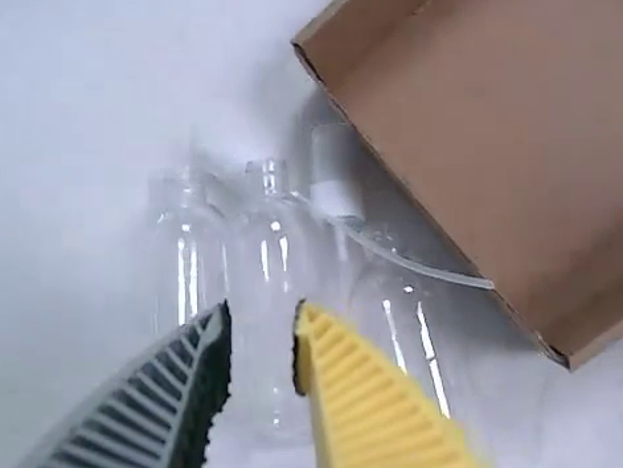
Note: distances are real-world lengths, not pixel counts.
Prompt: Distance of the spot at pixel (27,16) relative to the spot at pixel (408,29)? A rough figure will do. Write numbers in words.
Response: twenty-two centimetres

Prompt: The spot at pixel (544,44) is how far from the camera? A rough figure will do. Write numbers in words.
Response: twenty-seven centimetres

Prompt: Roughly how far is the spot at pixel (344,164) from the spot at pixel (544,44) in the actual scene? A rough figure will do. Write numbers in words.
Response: ten centimetres

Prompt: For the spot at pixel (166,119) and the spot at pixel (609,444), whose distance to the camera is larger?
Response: the spot at pixel (166,119)

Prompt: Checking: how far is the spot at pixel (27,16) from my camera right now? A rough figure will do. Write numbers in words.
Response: thirty-four centimetres

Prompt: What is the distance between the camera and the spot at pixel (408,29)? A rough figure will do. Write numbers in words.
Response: twenty-eight centimetres

